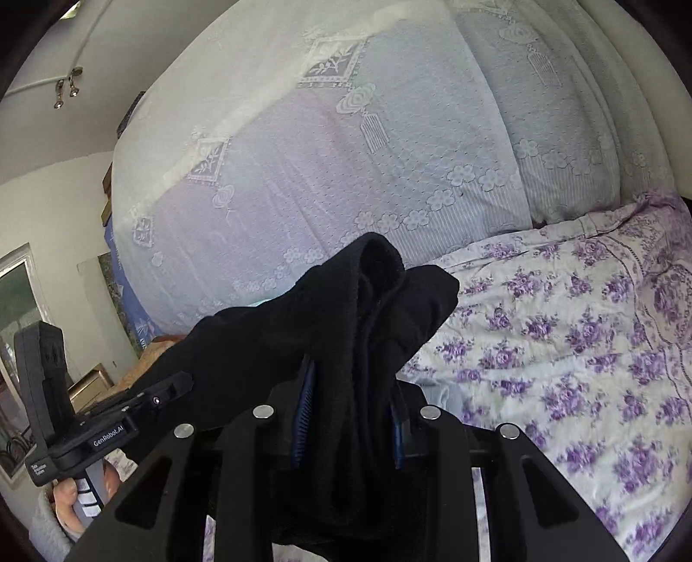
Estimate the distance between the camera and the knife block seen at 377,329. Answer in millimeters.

no knife block visible

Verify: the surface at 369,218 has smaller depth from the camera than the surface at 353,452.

no

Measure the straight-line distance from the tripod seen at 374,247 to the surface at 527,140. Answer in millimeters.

can't see any tripod

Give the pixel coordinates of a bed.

562,337

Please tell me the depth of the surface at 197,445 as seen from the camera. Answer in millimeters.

59 mm

